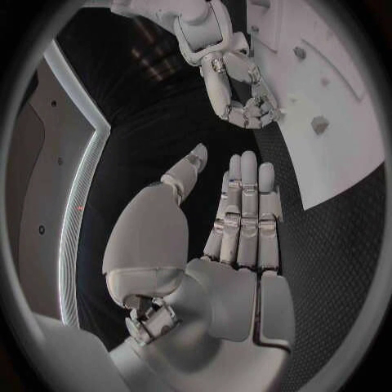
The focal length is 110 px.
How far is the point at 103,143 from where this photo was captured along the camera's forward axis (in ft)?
4.018

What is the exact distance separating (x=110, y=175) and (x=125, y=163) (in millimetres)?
223

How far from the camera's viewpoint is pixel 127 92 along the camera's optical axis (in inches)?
42.59

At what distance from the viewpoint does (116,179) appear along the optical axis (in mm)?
987

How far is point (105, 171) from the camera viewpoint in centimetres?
106.9

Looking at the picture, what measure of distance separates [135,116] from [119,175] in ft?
2.769

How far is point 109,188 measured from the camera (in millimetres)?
966

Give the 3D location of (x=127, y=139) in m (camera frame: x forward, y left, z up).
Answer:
(1.180, 0.880, 0.565)

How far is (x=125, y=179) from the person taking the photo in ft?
3.148

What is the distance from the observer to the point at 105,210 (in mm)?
886

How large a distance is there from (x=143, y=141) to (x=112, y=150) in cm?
53.6

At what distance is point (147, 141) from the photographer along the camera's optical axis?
108.5 cm

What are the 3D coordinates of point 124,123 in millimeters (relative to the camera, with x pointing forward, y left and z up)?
(1361, 1121, 887)

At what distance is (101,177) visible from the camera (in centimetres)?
105.4

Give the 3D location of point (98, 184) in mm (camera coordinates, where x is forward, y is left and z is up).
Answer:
(1026, 1176, 115)
